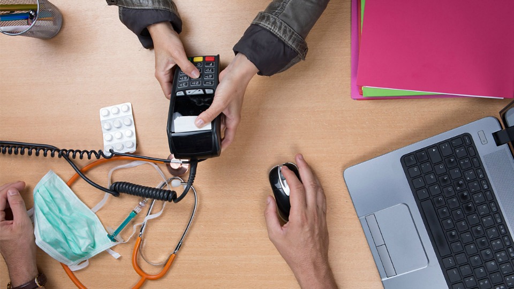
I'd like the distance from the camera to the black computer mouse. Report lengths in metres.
~0.776 metres
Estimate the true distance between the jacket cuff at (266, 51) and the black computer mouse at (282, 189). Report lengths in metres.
~0.218 metres
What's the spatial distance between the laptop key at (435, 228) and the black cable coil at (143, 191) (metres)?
~0.457 metres
